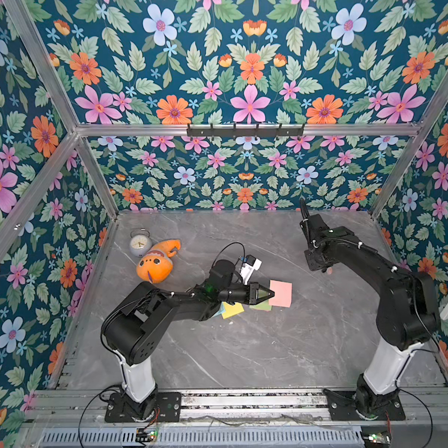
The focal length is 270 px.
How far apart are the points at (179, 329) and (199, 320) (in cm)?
26.0
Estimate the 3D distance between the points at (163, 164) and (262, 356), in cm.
78.6
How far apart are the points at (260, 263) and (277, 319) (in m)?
0.222
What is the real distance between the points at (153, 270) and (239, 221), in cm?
43.9
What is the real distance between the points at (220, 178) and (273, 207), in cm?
28.5
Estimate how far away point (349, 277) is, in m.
1.021
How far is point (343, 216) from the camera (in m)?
1.225
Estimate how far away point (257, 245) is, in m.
1.114
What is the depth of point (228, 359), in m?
0.838
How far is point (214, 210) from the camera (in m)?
1.261
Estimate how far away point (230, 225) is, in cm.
118.4
